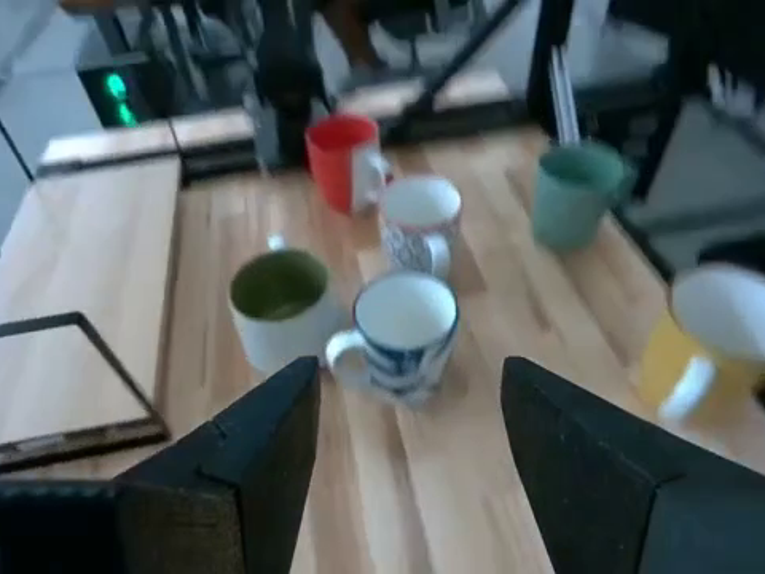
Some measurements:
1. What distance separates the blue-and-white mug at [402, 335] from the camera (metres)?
0.424 m
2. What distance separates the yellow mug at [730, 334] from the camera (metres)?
0.399 m
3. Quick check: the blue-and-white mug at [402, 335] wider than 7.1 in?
no
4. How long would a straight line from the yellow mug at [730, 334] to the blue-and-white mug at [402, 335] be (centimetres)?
25.6 cm
